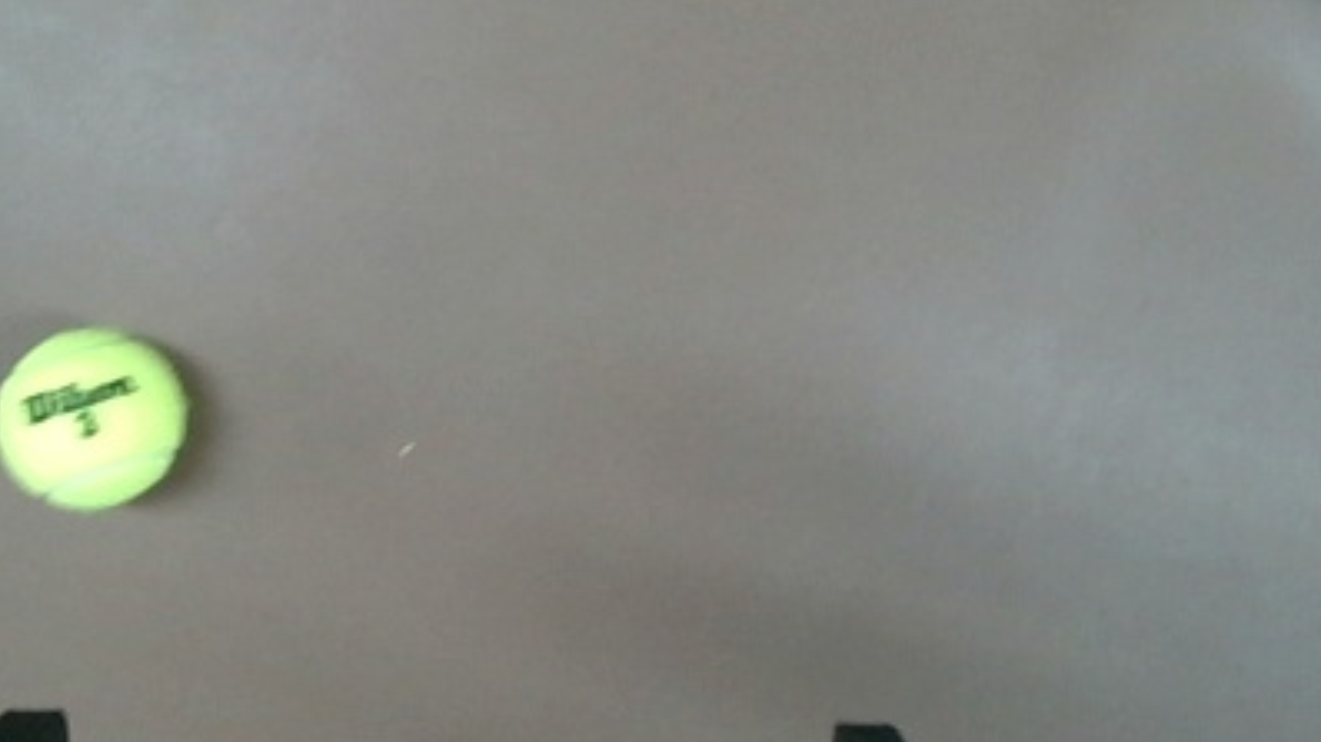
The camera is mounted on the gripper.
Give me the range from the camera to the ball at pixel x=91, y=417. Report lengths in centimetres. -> About 47.4 cm.
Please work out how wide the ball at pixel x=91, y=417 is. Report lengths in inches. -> About 2.8 in.
